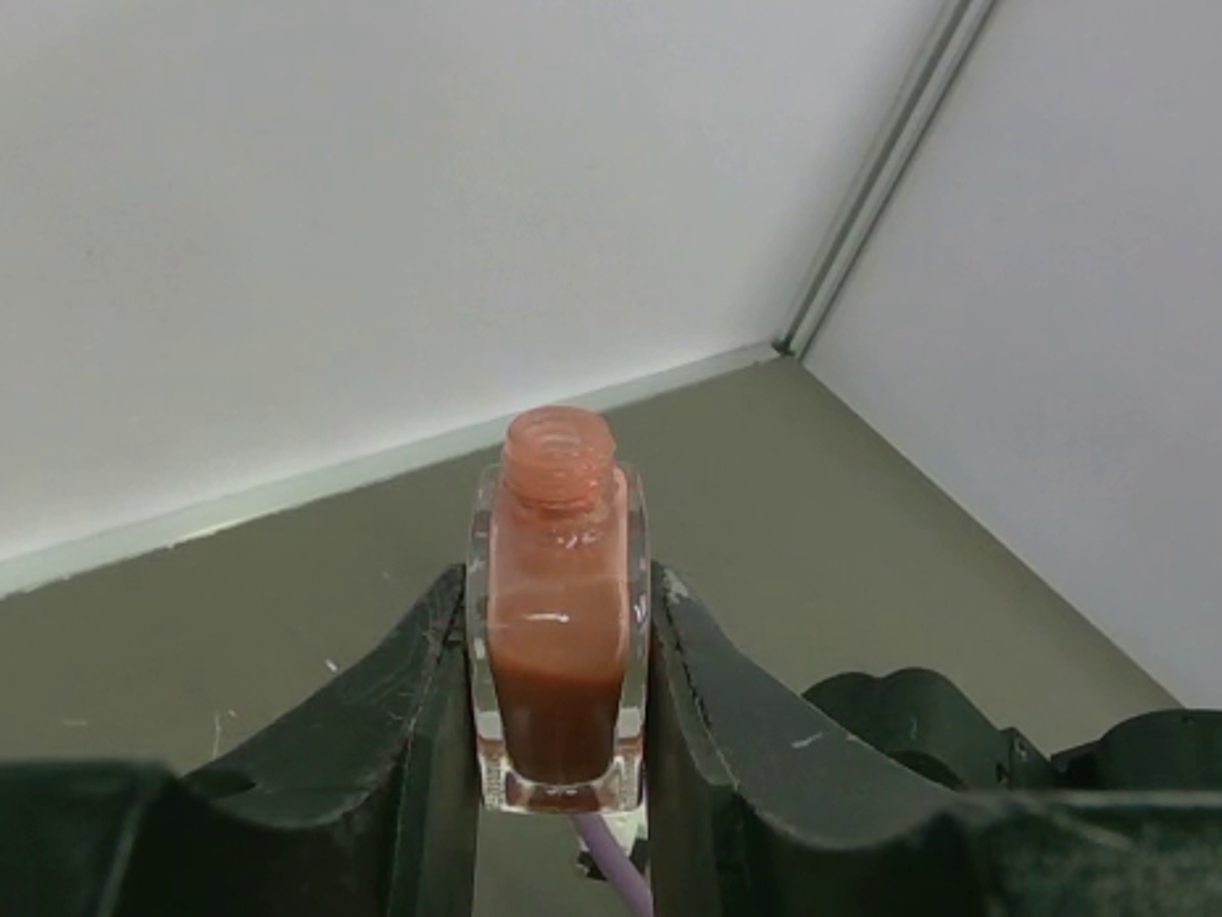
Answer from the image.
Estimate the nail polish bottle located at 557,559's real width, not how big it looks in the image. No need to be exact. Spell it out.
Answer: Twenty millimetres.
What size is the nail polish bottle located at 557,559 along its longest edge? No need to be exact. Spell it out.
Answer: Forty-nine millimetres.
depth from camera for the nail polish bottle located at 557,559
No need to be exact. Spell it out.
Answer: One hundred thirteen millimetres.
